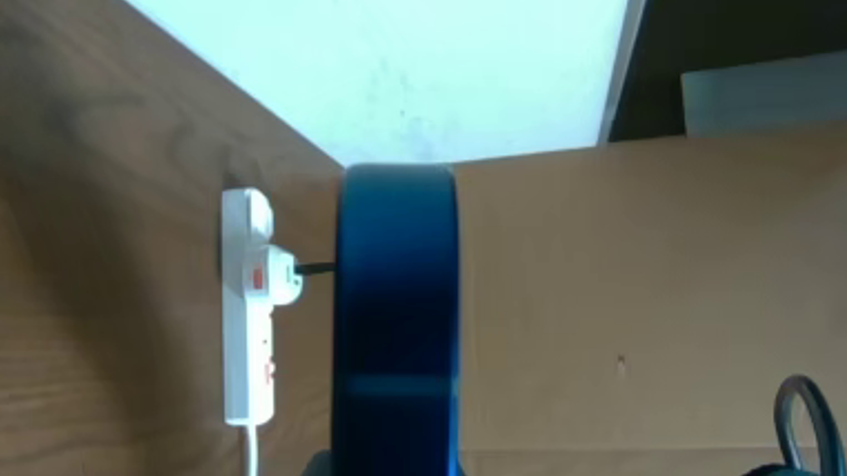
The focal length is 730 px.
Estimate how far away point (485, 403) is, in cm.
98.9
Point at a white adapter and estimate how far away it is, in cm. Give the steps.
Location: (258, 265)
Edge pixels: (259, 191), (265, 420)
Size in pixels = sqrt((265 - 259)^2 + (420 - 191)^2) = 229 px
Real size ≈ 20.4 cm
Depth = focal length * real size / size in pixels = 730 * 20.4 / 229 = 65.0 cm
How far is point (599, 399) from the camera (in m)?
0.946
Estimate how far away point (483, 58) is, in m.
0.667
